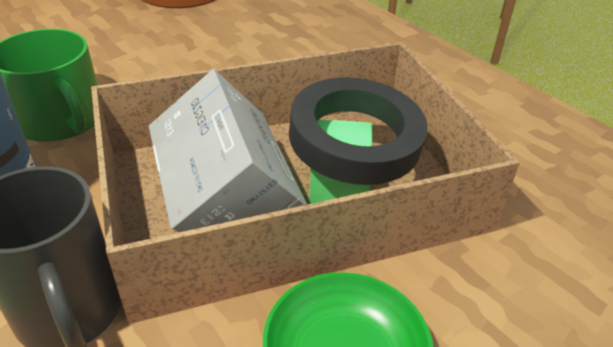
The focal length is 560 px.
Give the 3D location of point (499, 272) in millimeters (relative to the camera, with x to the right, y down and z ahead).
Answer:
(151, 78, 435)

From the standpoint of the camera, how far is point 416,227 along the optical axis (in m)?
0.429

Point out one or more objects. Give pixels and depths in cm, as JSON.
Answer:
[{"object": "box", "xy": [219, 159], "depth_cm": 39.4}, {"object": "mug", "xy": [51, 85], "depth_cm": 51.0}]

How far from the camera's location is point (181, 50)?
69.0cm

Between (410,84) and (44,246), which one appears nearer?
(44,246)

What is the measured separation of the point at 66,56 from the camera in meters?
0.580

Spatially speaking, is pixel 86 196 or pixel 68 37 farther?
pixel 68 37

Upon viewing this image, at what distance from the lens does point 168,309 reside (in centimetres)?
39.5

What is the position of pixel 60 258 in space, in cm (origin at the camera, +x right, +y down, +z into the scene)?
(-14.4, 5.0, 32.6)

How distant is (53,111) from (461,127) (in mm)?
376

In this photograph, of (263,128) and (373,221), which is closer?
(373,221)

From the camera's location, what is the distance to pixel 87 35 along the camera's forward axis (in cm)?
71.3

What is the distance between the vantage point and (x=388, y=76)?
580mm

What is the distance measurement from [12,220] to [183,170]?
0.386 ft

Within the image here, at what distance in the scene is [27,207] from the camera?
1.236 feet

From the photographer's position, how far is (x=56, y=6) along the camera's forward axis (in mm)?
775

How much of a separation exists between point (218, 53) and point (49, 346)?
0.419m

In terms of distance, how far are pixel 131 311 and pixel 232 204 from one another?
0.330 ft
